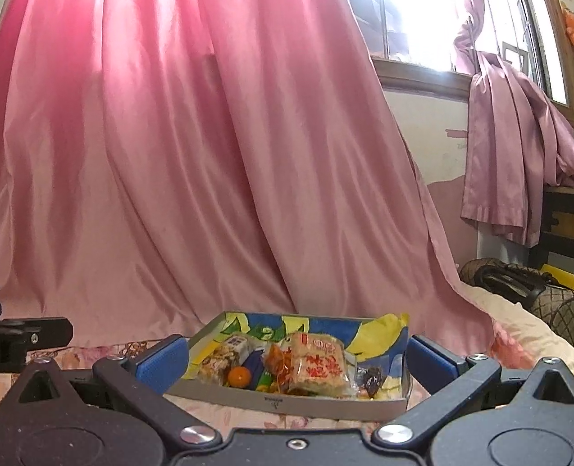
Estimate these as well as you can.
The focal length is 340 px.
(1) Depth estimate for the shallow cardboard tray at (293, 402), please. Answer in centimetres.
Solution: 37.4cm
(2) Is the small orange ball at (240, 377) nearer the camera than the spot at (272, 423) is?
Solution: no
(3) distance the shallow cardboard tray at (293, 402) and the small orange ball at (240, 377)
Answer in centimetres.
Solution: 9.1cm
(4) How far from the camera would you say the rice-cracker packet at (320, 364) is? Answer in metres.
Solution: 0.413m
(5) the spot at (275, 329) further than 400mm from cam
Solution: yes
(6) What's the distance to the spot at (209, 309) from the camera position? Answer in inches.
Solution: 26.8in
